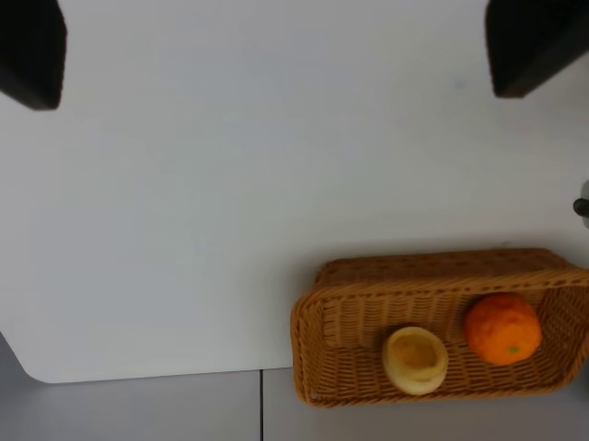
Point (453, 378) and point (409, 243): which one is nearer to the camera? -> Point (409, 243).
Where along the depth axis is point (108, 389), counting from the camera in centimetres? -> Roughly 66 centimetres.
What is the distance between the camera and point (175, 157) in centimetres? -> Roughly 45 centimetres.
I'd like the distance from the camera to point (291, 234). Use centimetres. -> Roughly 51 centimetres.
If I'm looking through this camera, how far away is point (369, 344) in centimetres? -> Roughly 63 centimetres.
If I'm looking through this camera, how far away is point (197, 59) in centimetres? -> Roughly 39 centimetres.
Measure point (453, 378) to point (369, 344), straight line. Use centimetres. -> Roughly 10 centimetres.
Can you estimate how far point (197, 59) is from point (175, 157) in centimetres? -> Roughly 9 centimetres.
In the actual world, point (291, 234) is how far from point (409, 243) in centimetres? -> Roughly 11 centimetres.
